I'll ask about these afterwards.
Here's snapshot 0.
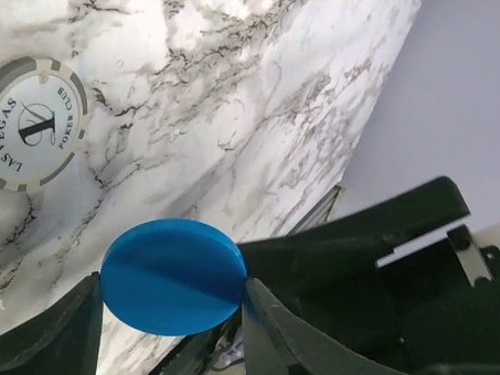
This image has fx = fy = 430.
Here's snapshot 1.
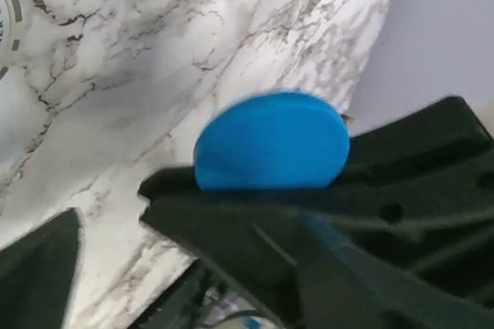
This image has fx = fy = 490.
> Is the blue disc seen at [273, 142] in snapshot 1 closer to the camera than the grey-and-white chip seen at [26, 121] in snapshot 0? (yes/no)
No.
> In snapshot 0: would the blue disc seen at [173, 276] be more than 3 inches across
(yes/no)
No.
